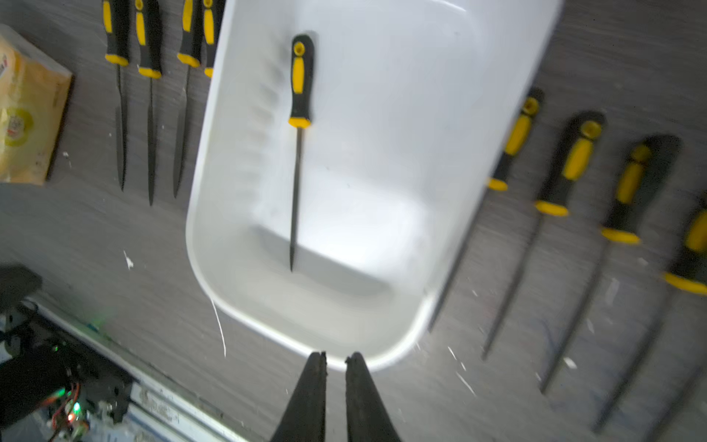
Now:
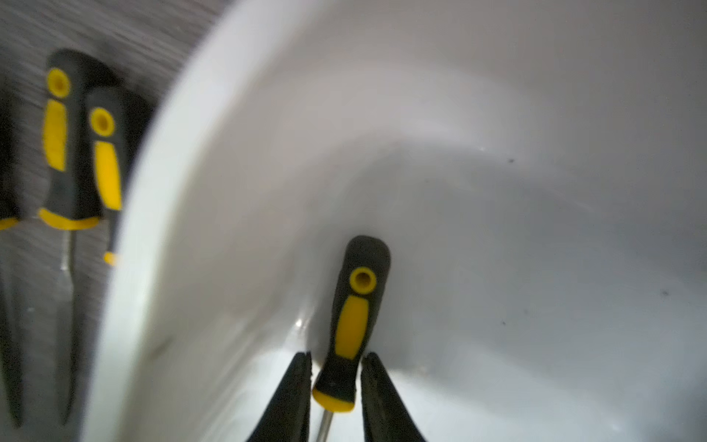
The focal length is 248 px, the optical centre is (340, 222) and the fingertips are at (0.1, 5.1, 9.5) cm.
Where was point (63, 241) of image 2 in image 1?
[184, 73]
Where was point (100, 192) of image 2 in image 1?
[204, 39]
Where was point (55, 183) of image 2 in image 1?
[184, 39]
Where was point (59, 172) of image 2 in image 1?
[187, 32]
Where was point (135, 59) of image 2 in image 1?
out of view
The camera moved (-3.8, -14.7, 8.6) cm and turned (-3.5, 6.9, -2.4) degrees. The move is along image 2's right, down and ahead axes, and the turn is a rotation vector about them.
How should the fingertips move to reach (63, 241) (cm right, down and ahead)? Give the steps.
In image 1: (184, 73)
Lens distortion: small, but non-square pixels can throw off triangulation
Depth by eye ~ 10.9 cm
Right of the camera = (x - centre x) * depth / focal length = (63 - 340) * 10.9 / 248 = -12.2 cm
Down from the camera = (y - centre y) * depth / focal length = (241 - 222) * 10.9 / 248 = 0.8 cm
From the fingertips = (right, down, depth) - fingertips = (-12.2, 0.8, 10.9) - (0.1, 5.1, 9.5) = (-12.3, -4.3, 1.4) cm
Would the fingertips close on that exact spot? no
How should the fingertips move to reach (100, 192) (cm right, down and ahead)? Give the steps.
In image 1: (204, 39)
Lens distortion: small, but non-square pixels can throw off triangulation
Depth by eye ~ 9.3 cm
Right of the camera = (x - centre x) * depth / focal length = (100 - 340) * 9.3 / 248 = -9.0 cm
Down from the camera = (y - centre y) * depth / focal length = (192 - 222) * 9.3 / 248 = -1.1 cm
From the fingertips = (right, down, depth) - fingertips = (-9.0, -1.1, 9.3) - (0.1, 5.1, 9.5) = (-9.1, -6.2, -0.2) cm
Would the fingertips close on that exact spot? no
